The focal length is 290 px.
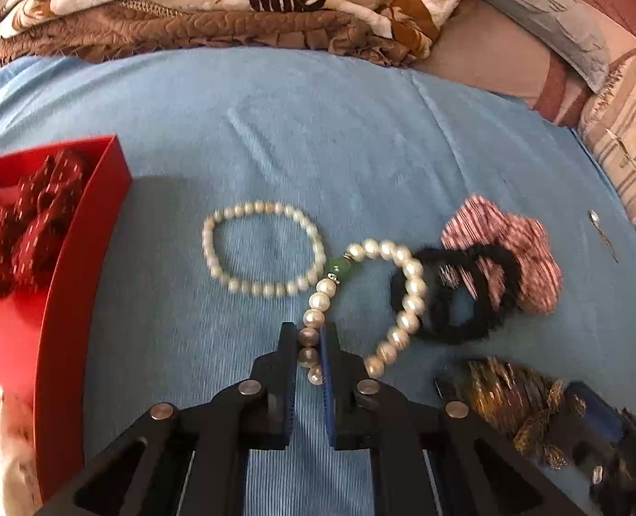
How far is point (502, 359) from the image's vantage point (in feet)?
0.450

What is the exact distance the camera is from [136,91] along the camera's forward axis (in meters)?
0.191

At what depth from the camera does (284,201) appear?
15.8 centimetres

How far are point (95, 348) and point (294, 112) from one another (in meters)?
0.203

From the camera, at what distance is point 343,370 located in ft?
0.295

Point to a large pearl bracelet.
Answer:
(416, 287)

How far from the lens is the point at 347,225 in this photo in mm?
158

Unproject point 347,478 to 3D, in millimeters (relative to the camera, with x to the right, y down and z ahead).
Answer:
(14, 96, 98)

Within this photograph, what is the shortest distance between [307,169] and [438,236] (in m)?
0.091

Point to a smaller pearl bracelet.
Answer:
[217,265]

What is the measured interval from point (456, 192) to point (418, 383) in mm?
139

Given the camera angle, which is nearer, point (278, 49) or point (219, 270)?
point (219, 270)

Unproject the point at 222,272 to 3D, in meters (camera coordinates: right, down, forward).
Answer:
(-0.046, 0.007, 0.131)

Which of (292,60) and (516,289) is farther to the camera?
(292,60)

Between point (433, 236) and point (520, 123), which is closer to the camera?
point (433, 236)

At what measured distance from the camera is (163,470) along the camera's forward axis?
47 mm

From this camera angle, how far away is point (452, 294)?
0.485ft

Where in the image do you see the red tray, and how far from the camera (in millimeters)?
[64,298], 83 millimeters

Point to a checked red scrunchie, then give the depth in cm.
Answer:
(531, 251), 14.5 cm

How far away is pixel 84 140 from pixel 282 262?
0.444ft

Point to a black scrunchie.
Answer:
[465, 298]

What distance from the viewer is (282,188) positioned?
0.162 m
